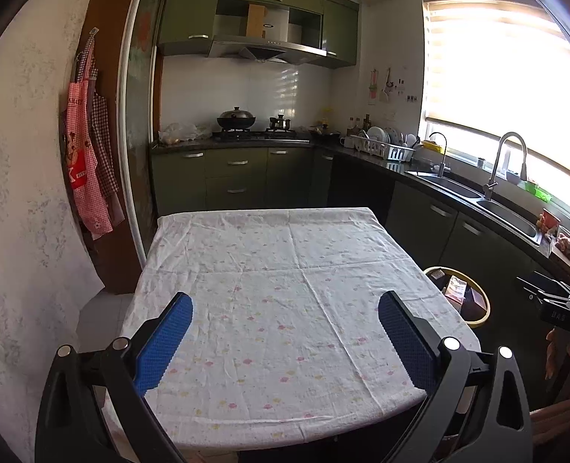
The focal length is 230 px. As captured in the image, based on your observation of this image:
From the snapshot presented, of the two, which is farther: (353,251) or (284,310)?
(353,251)

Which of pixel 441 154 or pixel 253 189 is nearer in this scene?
pixel 441 154

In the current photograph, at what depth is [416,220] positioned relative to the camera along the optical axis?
99.7 cm

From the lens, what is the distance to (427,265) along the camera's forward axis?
3.137 ft

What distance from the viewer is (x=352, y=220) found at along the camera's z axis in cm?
66.3

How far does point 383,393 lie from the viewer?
0.221 metres

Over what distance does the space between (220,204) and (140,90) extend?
1044 millimetres

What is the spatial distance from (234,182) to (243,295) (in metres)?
1.419

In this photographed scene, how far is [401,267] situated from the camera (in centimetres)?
47.2

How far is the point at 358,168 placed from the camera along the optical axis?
52.92 inches

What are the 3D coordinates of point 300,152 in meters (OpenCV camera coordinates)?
(0.121, -0.629, 1.758)

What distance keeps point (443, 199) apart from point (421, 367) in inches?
40.26

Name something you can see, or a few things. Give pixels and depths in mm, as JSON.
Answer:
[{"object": "table", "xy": [277, 270], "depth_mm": 441}, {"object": "wok", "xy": [236, 121], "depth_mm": 1618}]

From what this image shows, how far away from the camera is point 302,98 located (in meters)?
2.038

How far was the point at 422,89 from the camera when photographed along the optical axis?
4.100ft

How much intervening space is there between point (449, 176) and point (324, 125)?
4.029 ft

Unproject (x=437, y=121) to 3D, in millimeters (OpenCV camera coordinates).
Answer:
(1117, -804, 1261)

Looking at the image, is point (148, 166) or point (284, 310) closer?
point (284, 310)
